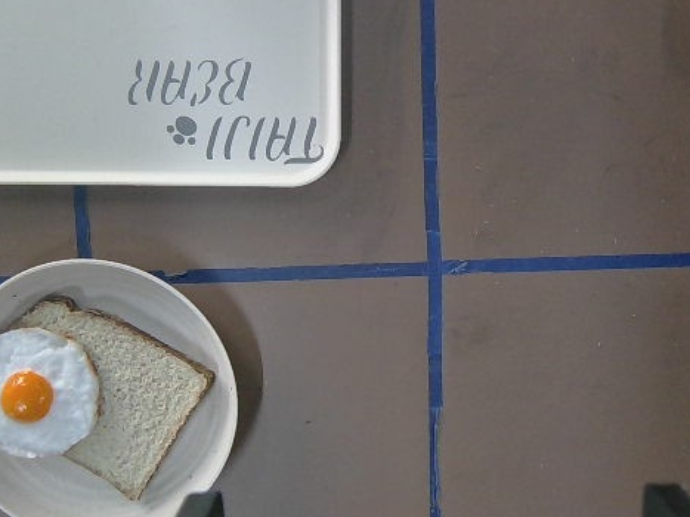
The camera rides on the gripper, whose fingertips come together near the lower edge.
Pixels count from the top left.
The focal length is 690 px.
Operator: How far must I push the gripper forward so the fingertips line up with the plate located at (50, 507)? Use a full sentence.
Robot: The approach depth from the fingertips to the plate located at (50, 507) is about 0.308 meters.
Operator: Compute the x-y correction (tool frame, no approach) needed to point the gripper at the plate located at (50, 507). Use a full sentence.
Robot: The horizontal and vertical correction to target the plate located at (50, 507) is 0.244 meters left and 0.155 meters down.
